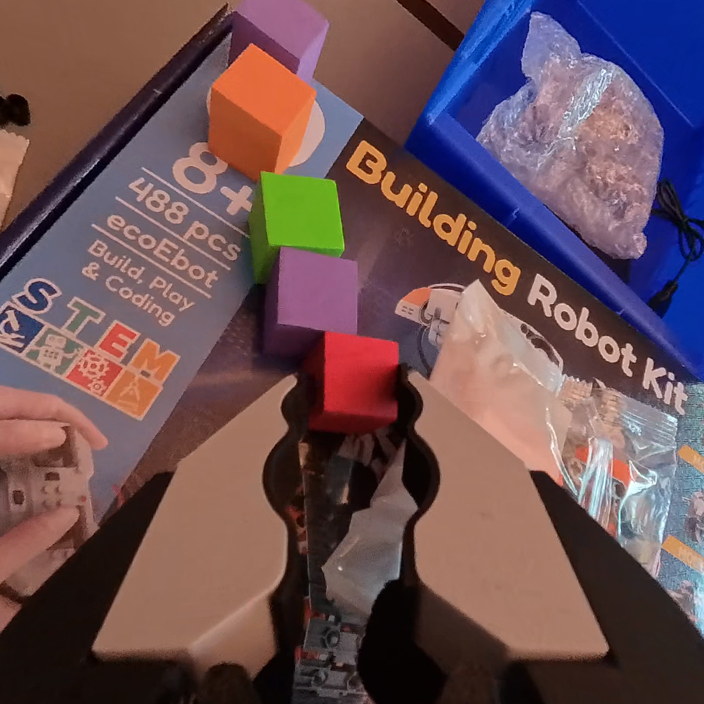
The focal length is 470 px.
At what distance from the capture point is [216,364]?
154 millimetres

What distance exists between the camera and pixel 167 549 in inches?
2.84

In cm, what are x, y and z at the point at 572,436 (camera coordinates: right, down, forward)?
(7.6, 3.1, 16.0)

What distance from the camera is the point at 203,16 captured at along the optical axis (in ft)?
0.907

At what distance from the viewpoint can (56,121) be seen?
226 mm

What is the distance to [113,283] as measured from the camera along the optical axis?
152mm

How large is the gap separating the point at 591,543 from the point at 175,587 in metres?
0.066

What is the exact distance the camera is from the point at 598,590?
6.6 cm

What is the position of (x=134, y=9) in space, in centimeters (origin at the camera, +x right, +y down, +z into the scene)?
(-10.7, -16.1, 26.2)

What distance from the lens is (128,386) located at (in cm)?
14.2

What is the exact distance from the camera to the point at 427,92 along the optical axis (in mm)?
324

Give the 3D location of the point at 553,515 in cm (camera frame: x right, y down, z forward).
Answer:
(3.6, 3.0, 8.0)

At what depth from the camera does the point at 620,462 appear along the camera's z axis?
0.546 ft
